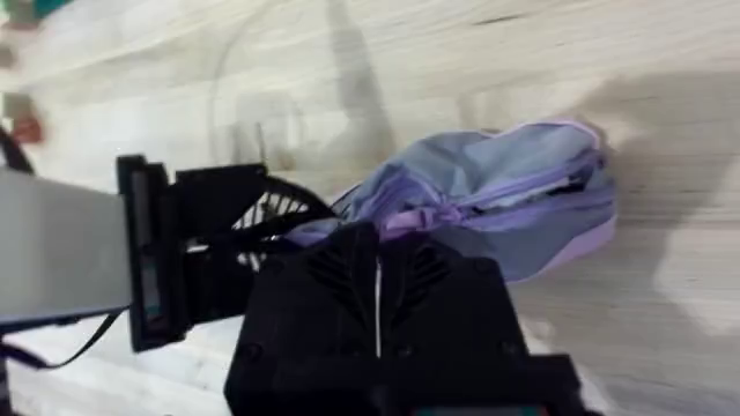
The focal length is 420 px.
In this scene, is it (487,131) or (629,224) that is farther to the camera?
(487,131)

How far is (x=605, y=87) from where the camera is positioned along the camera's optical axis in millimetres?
253

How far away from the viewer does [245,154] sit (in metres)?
0.40

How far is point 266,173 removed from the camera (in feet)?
0.86

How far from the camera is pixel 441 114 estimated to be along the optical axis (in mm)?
303

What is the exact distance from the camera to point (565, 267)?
0.27 meters

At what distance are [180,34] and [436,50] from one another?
0.28 meters

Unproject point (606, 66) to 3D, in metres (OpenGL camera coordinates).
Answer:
(0.138, 0.081, -0.252)

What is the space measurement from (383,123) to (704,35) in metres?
0.20

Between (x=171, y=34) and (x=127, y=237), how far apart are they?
0.30m

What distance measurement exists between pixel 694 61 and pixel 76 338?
71.7cm

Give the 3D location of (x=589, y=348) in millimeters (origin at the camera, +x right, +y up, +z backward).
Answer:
(137, -94, -271)

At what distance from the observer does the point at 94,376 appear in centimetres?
55.7

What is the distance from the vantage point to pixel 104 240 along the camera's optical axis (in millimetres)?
197

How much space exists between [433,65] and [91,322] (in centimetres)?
54.2

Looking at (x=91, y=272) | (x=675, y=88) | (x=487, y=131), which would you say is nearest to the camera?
(x=91, y=272)

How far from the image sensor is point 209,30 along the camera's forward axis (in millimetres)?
404

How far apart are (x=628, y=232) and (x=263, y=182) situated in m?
0.22

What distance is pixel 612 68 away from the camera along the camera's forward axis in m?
0.25

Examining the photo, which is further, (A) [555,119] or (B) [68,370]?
(B) [68,370]

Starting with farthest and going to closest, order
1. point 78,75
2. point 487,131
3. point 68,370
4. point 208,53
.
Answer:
point 68,370
point 78,75
point 208,53
point 487,131

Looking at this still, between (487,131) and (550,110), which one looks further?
(487,131)

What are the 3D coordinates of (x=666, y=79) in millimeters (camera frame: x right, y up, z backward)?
(164, 70, -239)
